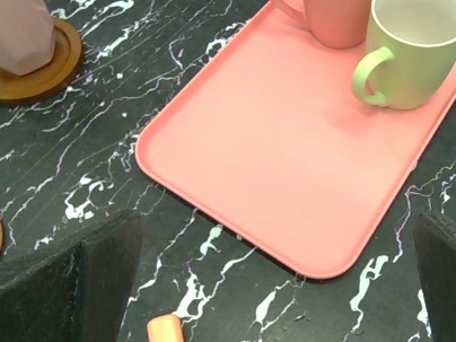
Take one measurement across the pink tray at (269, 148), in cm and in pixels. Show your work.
Real span: about 22.1 cm
Edge pixels: (218, 53), (410, 171)
Span in the image = sqrt((410 - 218)^2 + (171 - 53)^2) = 225 px
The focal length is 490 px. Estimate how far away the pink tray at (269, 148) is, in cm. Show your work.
Distance from the camera = focal length * real span / span in the image = 490 * 22.1 / 225 = 48.1 cm
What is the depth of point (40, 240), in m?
0.401
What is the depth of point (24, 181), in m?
0.428
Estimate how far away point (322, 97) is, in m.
0.475
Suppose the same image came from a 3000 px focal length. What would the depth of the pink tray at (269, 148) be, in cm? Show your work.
Distance from the camera = focal length * real span / span in the image = 3000 * 22.1 / 225 = 294.7 cm
